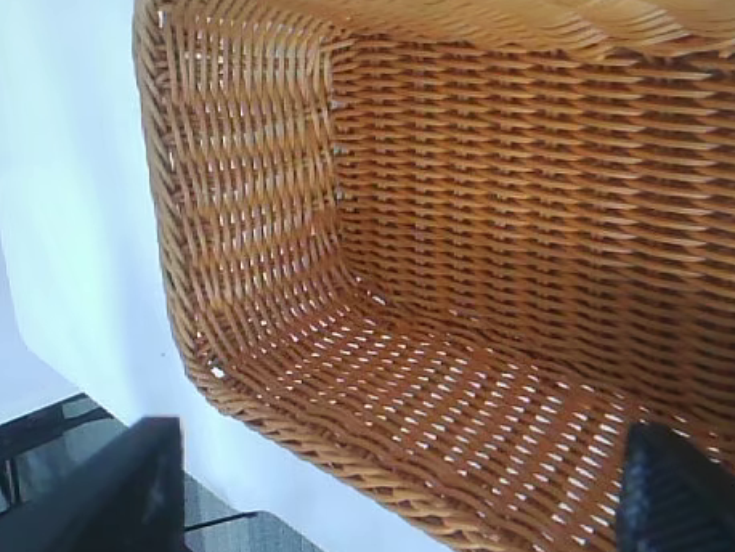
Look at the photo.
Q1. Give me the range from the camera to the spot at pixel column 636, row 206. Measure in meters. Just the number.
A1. 0.274

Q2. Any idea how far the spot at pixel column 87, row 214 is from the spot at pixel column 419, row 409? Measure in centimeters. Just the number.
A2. 39.9

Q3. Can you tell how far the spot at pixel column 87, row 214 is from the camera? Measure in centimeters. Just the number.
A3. 63.0

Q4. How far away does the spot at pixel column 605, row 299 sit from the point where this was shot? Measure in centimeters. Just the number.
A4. 29.2

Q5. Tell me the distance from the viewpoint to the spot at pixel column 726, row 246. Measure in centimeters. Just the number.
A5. 25.4

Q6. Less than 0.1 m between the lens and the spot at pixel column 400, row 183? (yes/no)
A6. No

